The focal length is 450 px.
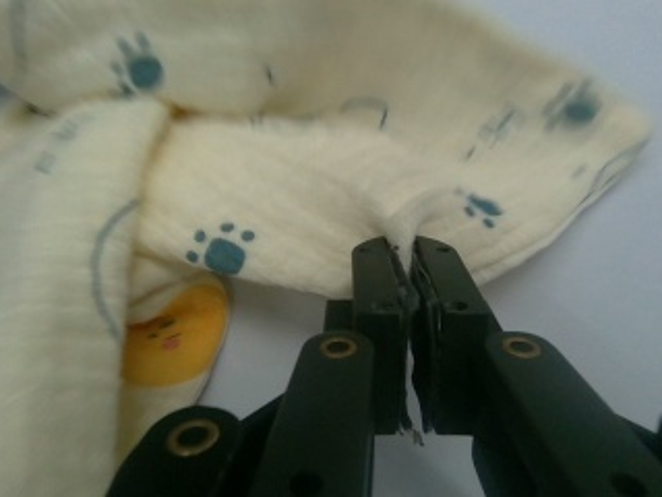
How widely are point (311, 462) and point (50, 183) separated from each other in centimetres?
13.7

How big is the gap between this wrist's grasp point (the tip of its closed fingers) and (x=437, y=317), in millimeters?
36

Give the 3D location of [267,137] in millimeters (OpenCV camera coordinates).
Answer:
(-22, -40, 163)

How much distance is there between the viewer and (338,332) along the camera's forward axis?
7.4cm

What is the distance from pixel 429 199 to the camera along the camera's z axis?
129 millimetres

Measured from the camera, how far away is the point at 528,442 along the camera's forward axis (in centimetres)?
5.3

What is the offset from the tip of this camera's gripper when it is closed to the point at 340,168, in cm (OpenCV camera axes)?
(-1.3, -3.2, 3.1)

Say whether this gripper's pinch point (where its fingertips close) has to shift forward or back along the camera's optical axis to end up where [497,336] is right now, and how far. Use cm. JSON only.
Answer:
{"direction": "back", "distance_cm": 4.2}

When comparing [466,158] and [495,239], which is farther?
[466,158]

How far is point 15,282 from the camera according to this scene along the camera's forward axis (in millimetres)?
119

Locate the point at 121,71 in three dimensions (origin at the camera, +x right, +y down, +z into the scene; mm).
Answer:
(-81, -69, 179)

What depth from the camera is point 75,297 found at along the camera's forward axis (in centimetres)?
12.2

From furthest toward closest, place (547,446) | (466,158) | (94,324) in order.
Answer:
(466,158) > (94,324) > (547,446)

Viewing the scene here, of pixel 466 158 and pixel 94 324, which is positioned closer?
pixel 94 324

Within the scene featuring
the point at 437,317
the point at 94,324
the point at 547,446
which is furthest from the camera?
the point at 94,324

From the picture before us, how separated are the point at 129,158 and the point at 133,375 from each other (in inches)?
2.86

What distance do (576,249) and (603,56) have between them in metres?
0.099

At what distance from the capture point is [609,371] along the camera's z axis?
0.409 ft

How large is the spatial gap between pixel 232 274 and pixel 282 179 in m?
0.036

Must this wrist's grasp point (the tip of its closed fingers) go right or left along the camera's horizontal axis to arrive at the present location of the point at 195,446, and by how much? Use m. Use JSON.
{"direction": "left", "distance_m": 0.033}

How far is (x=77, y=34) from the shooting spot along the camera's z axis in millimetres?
177

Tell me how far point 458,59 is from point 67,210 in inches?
5.59

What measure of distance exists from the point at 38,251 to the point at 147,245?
0.090 ft

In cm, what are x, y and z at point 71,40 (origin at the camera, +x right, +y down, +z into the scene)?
(-10.0, -8.0, 17.9)

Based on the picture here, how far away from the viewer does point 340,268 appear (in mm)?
121

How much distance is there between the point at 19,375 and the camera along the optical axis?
0.336 ft
